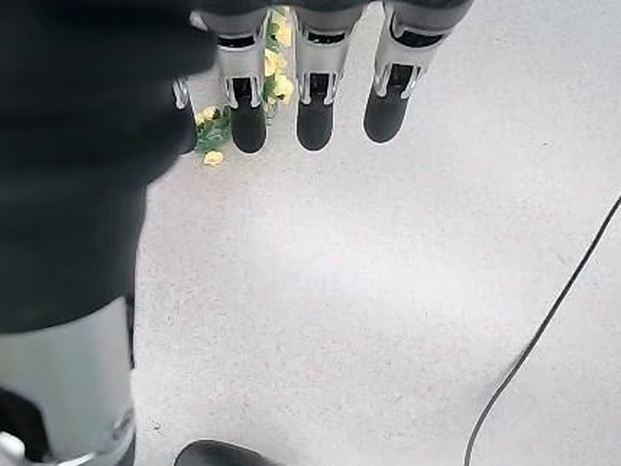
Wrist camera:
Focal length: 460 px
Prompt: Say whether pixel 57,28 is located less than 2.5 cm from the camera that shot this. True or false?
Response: false

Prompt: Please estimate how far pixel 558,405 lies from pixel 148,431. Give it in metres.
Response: ~0.523 m

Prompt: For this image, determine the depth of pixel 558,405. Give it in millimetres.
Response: ~629 mm

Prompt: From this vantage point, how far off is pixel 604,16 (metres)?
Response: ~0.912 m

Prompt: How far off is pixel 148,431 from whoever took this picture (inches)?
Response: ~20.3 in

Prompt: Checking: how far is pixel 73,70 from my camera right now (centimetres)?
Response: ~6.2 cm

